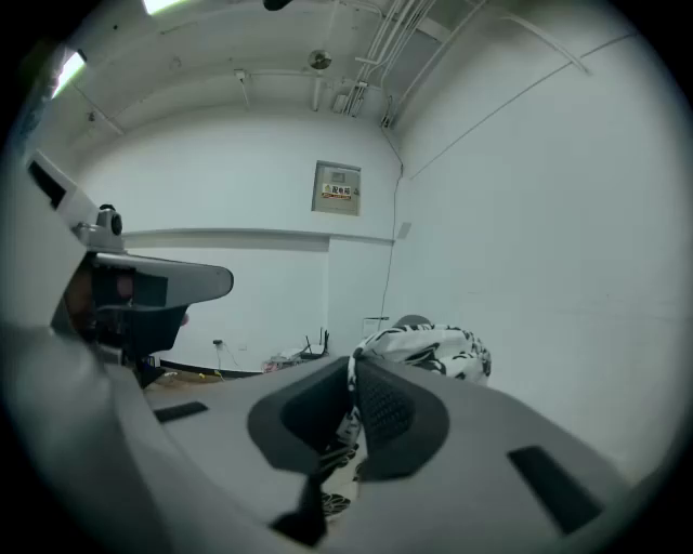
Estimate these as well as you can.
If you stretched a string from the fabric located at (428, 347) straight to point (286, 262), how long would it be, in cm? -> 154.4 centimeters
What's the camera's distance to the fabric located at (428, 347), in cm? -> 11.0 centimeters
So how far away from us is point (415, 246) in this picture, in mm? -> 1452 millimeters
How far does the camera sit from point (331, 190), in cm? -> 151.2 centimeters
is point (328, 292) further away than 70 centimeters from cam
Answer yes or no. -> yes
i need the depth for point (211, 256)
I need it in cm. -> 132.1 centimeters
